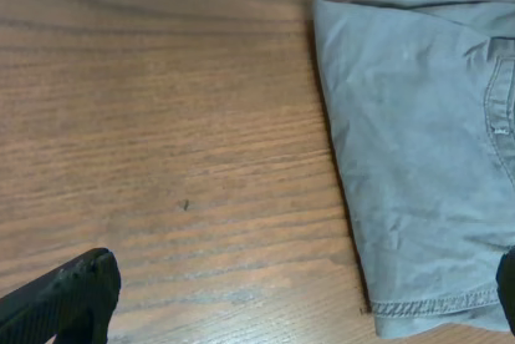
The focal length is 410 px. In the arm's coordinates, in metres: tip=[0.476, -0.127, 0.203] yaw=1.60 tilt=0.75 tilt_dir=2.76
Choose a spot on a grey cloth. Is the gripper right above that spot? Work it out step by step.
Grey cloth: pixel (485, 82)
Spot straight below the gripper: (206, 231)
Error right in the picture ≈ 0.250 m
Error up in the picture ≈ 0.137 m
Picture right, in the arm's axes = (cos(yaw), sin(yaw)) = (cos(1.60), sin(1.60)) = (-0.029, 1.000)
Picture up, in the arm's axes = (-sin(yaw), cos(yaw)) = (-1.000, -0.029)
Move = error right · picture right + error up · picture up = 0.250 · (-0.029, 1.000) + 0.137 · (-1.000, -0.029) = (-0.144, 0.246) m
New position = tip + move = (0.476, -0.127) + (-0.144, 0.246) = (0.332, 0.119) m
Distance to move = √((-0.144)² + 0.246²) = 0.285 m
Lined up (within 0.02 m)? 0.285 ≥ 0.02, so no
